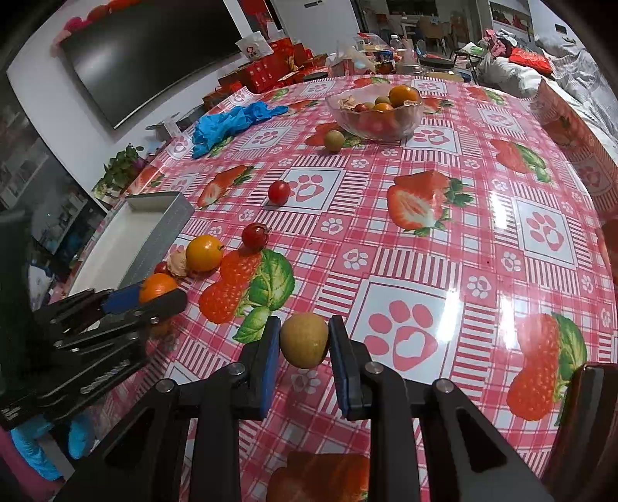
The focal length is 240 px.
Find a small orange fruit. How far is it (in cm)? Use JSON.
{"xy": [204, 251], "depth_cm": 19.6}
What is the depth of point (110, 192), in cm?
122.3
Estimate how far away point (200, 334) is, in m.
0.181
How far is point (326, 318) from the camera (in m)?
0.157
